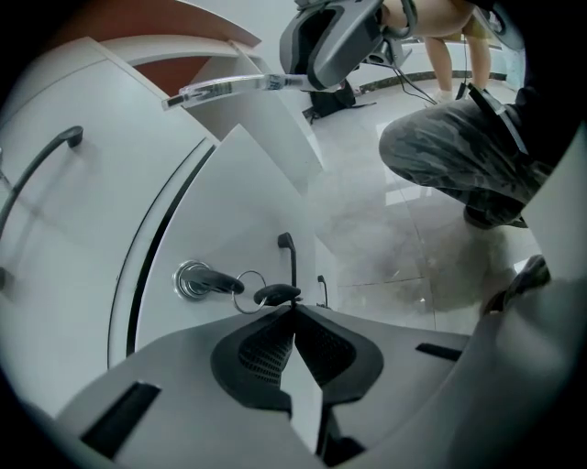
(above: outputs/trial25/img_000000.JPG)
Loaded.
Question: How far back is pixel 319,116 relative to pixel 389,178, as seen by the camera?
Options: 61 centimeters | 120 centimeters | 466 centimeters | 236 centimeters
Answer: 61 centimeters

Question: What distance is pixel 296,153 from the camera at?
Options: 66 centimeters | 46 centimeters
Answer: 66 centimeters

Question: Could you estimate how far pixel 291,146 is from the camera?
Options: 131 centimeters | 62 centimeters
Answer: 62 centimeters

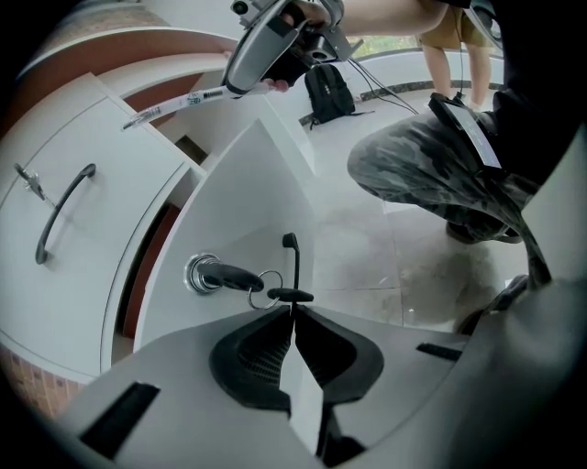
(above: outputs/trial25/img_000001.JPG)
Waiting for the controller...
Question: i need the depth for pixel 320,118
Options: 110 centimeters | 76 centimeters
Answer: 110 centimeters

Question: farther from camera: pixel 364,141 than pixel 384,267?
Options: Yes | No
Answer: No

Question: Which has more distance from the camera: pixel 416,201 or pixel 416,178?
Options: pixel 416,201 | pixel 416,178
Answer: pixel 416,201

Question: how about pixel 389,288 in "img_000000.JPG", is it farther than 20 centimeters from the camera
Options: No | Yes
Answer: Yes

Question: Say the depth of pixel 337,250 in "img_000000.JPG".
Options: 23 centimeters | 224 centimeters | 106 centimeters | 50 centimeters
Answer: 50 centimeters

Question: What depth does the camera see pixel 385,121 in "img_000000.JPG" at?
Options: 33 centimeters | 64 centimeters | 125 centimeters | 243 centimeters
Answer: 64 centimeters

